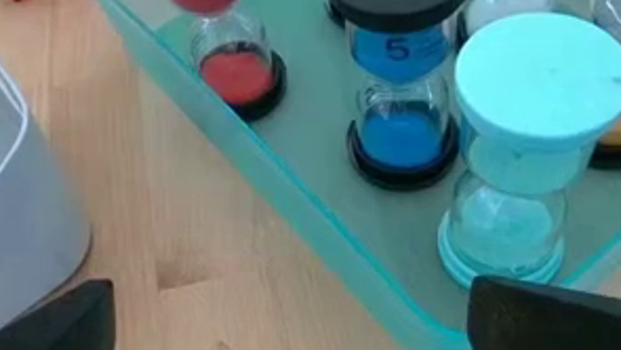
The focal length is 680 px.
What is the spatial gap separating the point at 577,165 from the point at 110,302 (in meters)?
0.139

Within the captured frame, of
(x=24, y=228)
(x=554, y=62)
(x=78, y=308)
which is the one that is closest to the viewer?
(x=78, y=308)

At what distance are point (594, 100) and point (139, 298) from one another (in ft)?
0.594

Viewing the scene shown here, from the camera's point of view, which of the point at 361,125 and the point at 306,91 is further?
the point at 306,91

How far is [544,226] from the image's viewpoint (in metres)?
0.230

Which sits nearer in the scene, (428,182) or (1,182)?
(1,182)

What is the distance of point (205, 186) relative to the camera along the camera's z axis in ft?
0.983

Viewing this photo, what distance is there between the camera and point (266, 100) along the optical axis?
0.316 metres

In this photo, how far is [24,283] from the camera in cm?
25.6

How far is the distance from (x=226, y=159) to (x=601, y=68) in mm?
167

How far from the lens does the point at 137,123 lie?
1.068 ft

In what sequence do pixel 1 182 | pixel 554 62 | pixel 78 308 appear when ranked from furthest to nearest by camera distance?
1. pixel 1 182
2. pixel 554 62
3. pixel 78 308

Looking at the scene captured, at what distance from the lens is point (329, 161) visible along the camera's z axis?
300 millimetres

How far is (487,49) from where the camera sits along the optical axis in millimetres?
193

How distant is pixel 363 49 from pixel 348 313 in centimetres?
9.8

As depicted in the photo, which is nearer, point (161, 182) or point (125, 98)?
point (161, 182)

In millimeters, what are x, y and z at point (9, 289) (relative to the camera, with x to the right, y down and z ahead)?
(-116, 44, 252)

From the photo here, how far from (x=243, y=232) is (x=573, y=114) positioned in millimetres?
147

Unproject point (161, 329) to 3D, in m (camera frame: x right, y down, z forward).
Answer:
(-0.059, 0.061, 0.263)

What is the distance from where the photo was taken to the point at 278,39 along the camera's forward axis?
1.134ft

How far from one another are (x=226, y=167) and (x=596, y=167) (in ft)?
0.498

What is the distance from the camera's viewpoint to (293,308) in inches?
10.34

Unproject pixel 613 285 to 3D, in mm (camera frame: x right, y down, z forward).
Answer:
(108, 40, 256)
